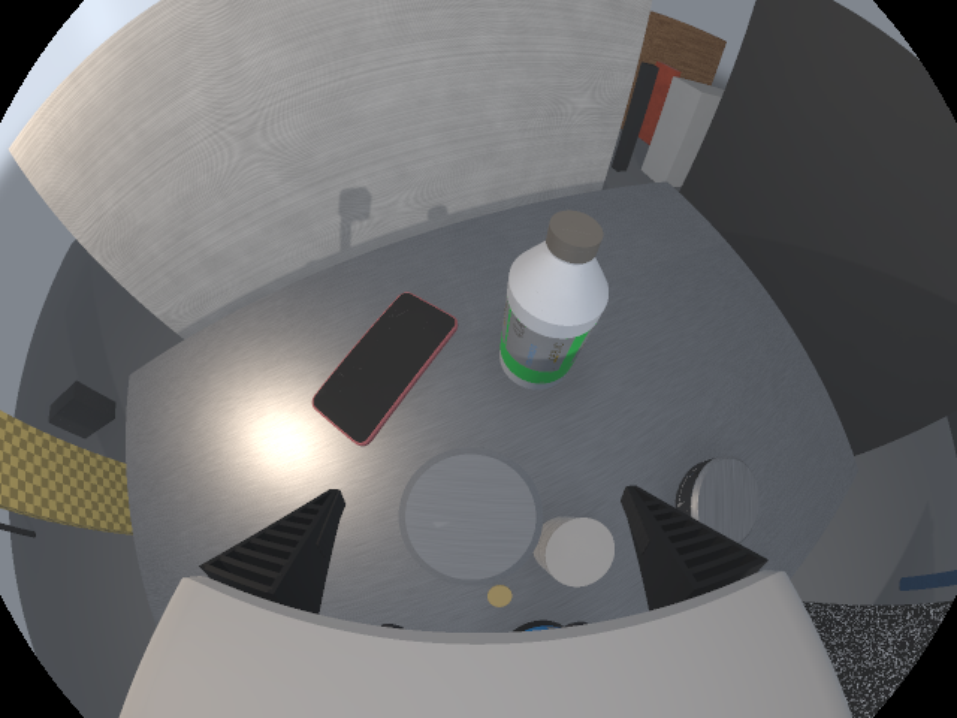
Which way must you shift to be aligned with the bottle at [552, 302]: left or right?
Right, I think.
Which way must you shift to be aligned with the cylinder at [574, 549]: left or right?
Right, I think.
Which way must you shift to be aligned with the can at [721, 495]: left or right?
Right, I think.
Which way must you shift to be aligned with the coin at [500, 596]: left or right?
Right, I think.
Which way must you shift to be aligned with the phone at [383, 367]: left or right?
Left, I think.
Which way must you shift to be aligned with pixel [284, 512]: left or right?
Left, I think.
